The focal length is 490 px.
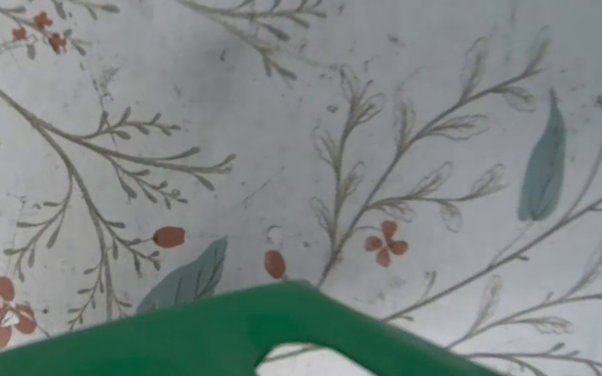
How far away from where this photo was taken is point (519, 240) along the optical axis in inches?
6.83

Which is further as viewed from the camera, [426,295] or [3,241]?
[426,295]

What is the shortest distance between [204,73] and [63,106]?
0.123 ft

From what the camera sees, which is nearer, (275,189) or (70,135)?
(70,135)

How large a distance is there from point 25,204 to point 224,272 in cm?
5.7

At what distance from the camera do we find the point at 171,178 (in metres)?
0.127

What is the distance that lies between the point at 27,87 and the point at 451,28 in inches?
4.56

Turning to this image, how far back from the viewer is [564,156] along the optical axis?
0.577 feet

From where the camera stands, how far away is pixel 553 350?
18.5 centimetres

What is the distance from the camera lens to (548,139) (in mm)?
173

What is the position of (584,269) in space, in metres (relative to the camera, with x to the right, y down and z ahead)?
(0.082, 0.024, 0.185)

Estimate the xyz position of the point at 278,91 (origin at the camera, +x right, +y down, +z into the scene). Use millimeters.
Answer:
(-7, -24, 136)

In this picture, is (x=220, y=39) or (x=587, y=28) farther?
(x=587, y=28)

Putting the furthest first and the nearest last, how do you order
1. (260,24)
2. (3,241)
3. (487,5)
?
(487,5), (260,24), (3,241)

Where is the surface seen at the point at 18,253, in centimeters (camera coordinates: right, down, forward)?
(-7.3, 1.6, 11.3)

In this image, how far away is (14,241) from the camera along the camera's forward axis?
11.2 cm

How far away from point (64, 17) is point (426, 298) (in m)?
0.127

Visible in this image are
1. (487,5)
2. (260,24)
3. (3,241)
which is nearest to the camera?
(3,241)

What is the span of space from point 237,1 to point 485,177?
0.286 ft

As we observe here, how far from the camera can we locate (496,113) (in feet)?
0.539

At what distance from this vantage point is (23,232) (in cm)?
11.3

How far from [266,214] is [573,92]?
9.7 cm

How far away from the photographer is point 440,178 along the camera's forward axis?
0.159 m
